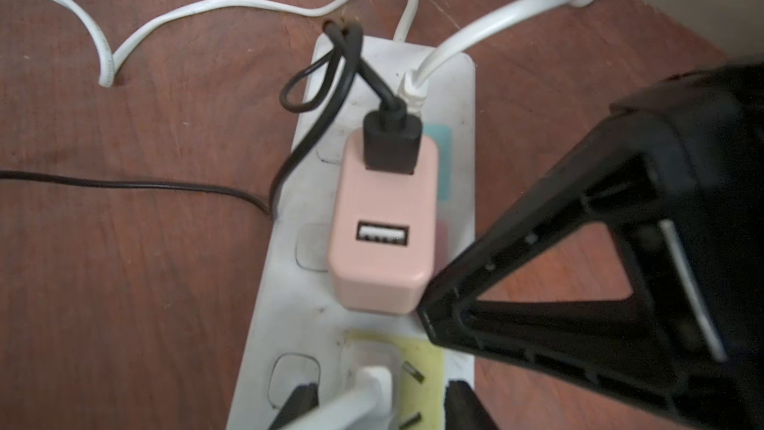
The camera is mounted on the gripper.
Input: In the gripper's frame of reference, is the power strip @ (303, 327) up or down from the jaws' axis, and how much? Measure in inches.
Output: 0.9 inches down
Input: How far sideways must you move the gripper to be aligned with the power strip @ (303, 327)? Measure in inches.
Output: 1.3 inches to the left
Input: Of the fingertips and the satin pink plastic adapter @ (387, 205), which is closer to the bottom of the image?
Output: The fingertips
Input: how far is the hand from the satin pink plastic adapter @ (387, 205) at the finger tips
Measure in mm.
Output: 48 millimeters
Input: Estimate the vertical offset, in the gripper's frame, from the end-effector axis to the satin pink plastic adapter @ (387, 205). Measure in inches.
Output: 1.4 inches up
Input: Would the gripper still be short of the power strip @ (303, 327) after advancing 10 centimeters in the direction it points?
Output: No
